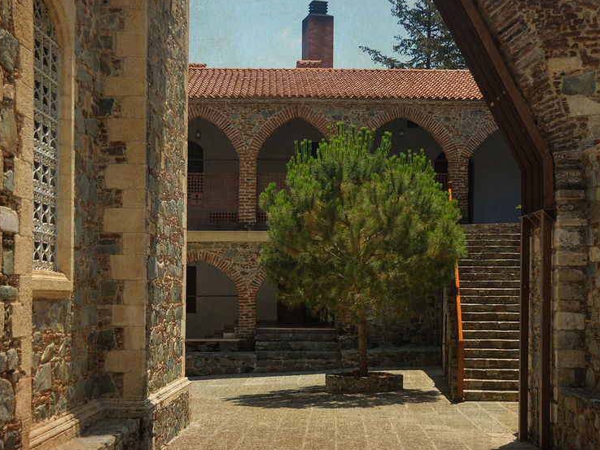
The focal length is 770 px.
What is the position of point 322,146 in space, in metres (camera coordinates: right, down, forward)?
(0.38, -1.31, 12.89)

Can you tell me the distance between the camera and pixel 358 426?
935 cm

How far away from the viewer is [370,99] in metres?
18.3

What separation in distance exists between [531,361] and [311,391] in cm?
543

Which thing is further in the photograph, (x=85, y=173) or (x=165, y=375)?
(x=165, y=375)

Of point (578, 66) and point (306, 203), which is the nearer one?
point (578, 66)

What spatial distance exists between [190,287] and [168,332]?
12.3m

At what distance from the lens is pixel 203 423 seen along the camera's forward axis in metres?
9.67

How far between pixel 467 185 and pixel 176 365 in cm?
1212

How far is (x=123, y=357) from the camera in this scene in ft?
23.3

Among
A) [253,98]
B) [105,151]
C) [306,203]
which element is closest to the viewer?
[105,151]

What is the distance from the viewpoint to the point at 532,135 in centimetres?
782

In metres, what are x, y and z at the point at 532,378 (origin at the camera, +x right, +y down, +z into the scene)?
(2.48, 1.64, 8.13)

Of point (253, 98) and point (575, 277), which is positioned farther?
point (253, 98)

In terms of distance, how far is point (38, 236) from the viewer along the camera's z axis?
226 inches

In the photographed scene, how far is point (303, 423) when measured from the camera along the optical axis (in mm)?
9640

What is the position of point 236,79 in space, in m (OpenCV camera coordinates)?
(-1.64, -3.77, 19.96)

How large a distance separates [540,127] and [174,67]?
4.15 meters

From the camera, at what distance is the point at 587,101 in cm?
766

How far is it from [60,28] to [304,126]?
14633 mm

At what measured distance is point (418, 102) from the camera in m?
18.5

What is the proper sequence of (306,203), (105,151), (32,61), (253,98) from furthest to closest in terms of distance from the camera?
(253,98) > (306,203) > (105,151) > (32,61)

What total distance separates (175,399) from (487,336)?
20.1 ft
